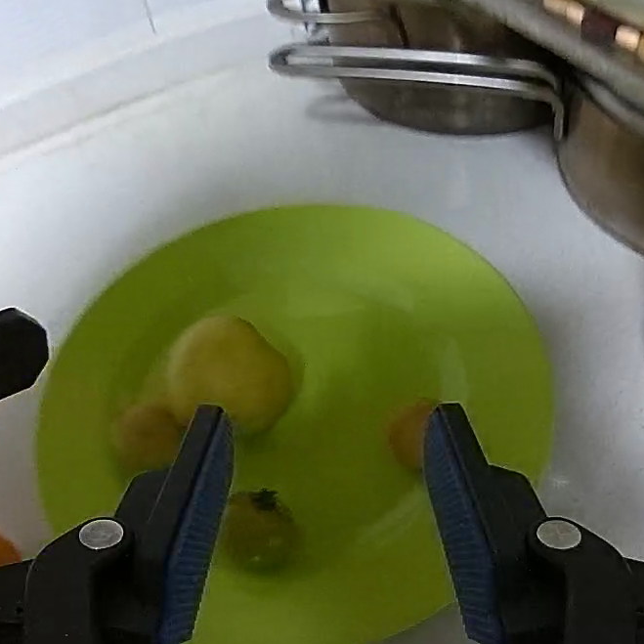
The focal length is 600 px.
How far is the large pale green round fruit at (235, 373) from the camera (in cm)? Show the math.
Actual span ~ 4.9 cm
Opposite edges: (166, 364), (292, 381)
Apparent span = sqrt((292 - 166)**2 + (381 - 364)**2) = 127 px
Depth = focal length * actual span / apparent span = 600 * 4.9 / 127 = 23.1 cm
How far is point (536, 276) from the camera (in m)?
0.29
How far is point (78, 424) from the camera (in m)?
0.24
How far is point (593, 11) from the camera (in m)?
0.21
